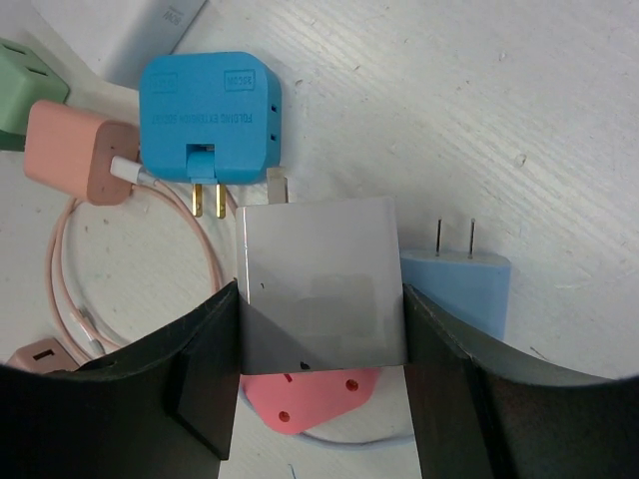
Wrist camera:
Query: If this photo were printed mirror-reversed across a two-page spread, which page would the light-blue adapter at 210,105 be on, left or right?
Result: right
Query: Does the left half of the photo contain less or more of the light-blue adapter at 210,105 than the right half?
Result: more
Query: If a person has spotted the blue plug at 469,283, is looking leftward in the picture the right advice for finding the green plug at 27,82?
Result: yes
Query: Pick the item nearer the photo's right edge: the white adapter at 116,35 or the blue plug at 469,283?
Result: the blue plug
